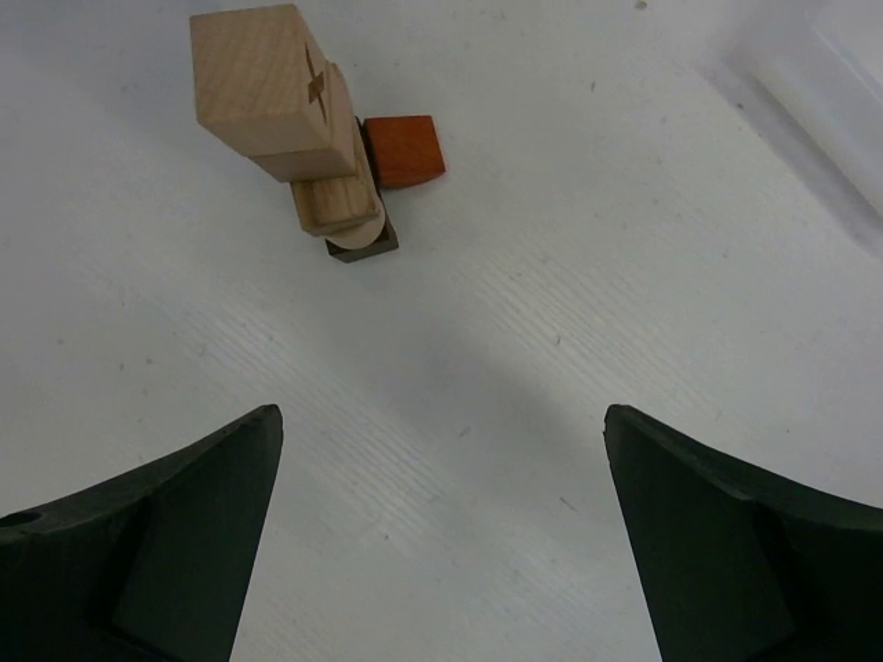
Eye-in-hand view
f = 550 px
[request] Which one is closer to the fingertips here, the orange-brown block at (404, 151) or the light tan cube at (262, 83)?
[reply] The light tan cube.
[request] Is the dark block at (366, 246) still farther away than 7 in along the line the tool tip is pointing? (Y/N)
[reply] N.
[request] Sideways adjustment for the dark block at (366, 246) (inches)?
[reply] Left: 1.5 in.
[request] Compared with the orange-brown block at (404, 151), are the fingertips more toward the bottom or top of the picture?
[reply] Bottom.
